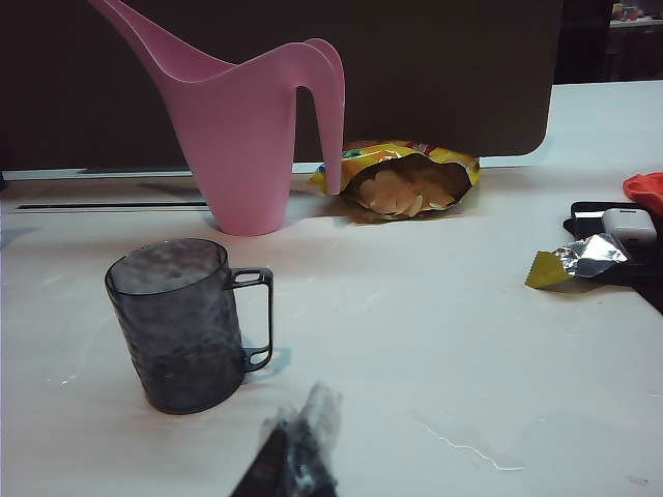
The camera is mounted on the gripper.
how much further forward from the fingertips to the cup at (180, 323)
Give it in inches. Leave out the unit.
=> 6
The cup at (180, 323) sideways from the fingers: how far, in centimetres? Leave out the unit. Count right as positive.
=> -9
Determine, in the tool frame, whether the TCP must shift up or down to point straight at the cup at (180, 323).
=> down
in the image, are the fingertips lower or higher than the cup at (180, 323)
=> lower
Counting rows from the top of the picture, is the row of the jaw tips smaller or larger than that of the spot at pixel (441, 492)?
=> smaller
